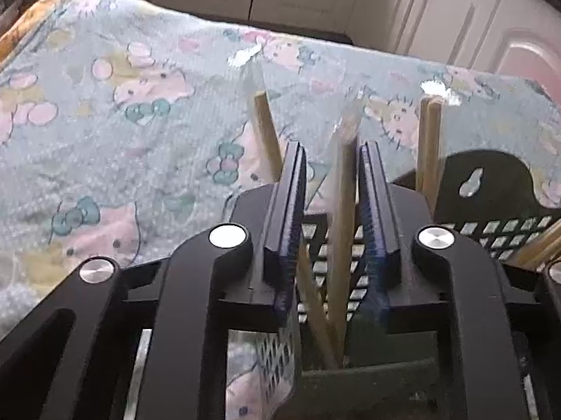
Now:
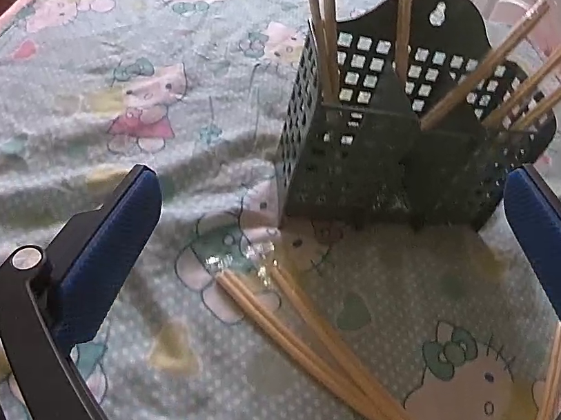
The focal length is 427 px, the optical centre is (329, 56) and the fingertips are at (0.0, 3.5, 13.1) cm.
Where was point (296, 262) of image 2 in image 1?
out of view
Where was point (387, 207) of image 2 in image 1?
[399, 399]
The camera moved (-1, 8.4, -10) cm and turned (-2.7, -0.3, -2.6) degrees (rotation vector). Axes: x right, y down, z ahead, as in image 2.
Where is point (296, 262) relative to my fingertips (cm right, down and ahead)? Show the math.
Same point in image 1: out of view, so can't triangulate
Depth by eye ≈ 25.1 cm
Right of the camera ≈ -2.1 cm
Down from the camera ≈ 13.3 cm
Offset = (right, down, depth) - fingertips = (-2.1, 13.3, 25.1) - (0.0, 3.5, 13.1) = (-2.1, 9.8, 12.0) cm
Between the fingers? no
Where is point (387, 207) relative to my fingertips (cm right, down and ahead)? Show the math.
Same point in image 1: (399, 399)
Lens distortion: too large to triangulate
Depth by eye ≈ 29.1 cm
Right of the camera ≈ 4.2 cm
Down from the camera ≈ 10.9 cm
Offset = (right, down, depth) - fingertips = (4.2, 10.9, 29.1) - (0.0, 3.5, 13.1) = (4.2, 7.4, 16.0) cm
Between the fingers? no
